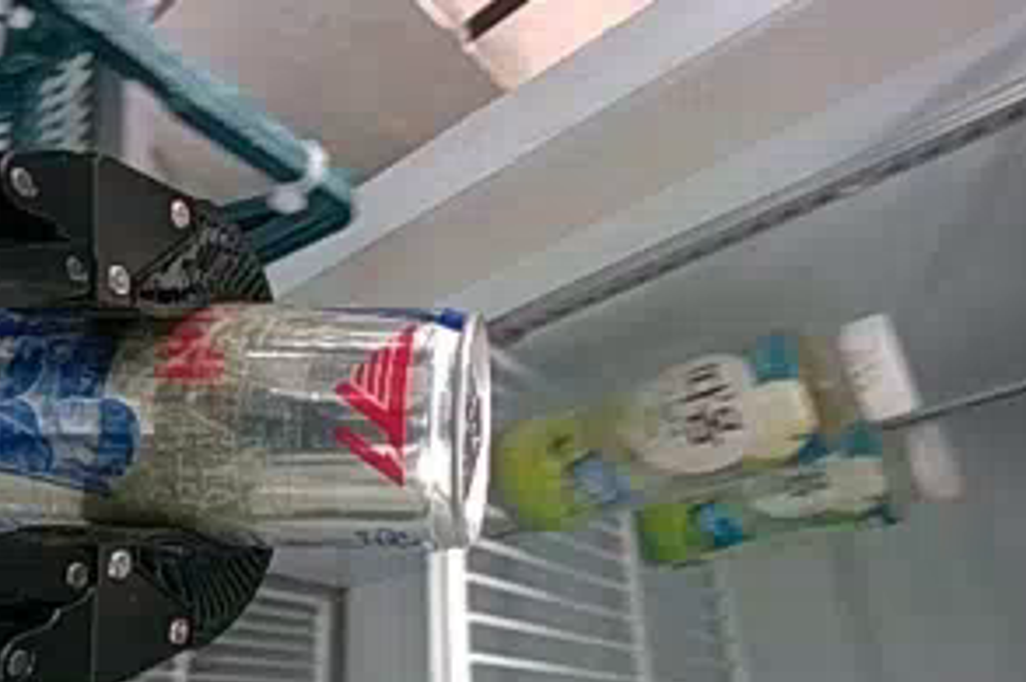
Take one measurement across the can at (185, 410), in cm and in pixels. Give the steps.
Real size ≈ 4.2 cm
Edge pixels: (182, 524), (188, 315)
Size in pixels = √((188 - 182)² + (524 - 315)²) = 209 px
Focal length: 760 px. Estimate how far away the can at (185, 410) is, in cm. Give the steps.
Depth = focal length × real size / size in pixels = 760 × 4.2 / 209 = 15.3 cm
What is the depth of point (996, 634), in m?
0.48
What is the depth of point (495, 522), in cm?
36.1
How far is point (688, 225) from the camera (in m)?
0.33
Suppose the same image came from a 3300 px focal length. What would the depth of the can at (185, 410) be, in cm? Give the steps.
Depth = focal length × real size / size in pixels = 3300 × 4.2 / 209 = 66.3 cm
